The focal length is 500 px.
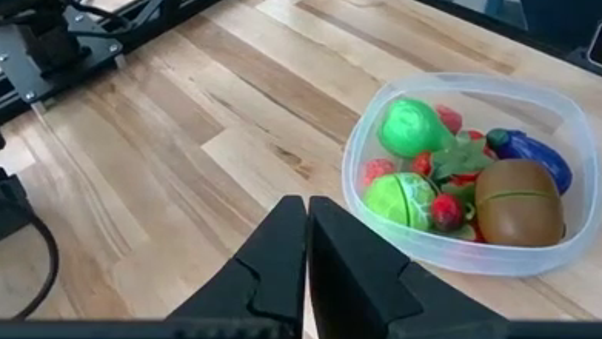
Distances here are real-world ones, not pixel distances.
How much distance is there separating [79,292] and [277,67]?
0.307 meters

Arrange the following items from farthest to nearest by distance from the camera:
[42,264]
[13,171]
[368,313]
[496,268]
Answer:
[13,171]
[42,264]
[496,268]
[368,313]

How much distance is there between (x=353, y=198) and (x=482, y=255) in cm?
9.6

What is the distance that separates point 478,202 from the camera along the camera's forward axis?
35.2cm

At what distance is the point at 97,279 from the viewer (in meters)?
0.406

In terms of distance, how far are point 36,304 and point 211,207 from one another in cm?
16.0

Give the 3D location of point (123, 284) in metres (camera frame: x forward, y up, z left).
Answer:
(0.400, -0.092, 0.144)

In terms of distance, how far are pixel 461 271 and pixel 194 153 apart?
269mm

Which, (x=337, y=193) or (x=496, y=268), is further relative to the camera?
(x=337, y=193)

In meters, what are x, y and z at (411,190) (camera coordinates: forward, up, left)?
(0.362, -0.014, -0.078)

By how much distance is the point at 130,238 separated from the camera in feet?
1.409

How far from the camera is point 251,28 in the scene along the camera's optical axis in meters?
0.615

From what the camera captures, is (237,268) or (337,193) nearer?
(237,268)

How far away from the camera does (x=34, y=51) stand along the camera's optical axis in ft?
1.813

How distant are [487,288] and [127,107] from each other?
40.7cm

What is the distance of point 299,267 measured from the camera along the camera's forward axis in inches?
2.86

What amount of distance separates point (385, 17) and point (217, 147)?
0.264 meters

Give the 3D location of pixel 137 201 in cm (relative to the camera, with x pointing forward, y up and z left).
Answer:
(45.6, -2.9, 15.2)

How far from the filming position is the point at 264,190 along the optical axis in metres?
0.444

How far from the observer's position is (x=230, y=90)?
1.774ft

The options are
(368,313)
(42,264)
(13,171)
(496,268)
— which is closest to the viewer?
(368,313)

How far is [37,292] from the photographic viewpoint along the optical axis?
1.330 ft
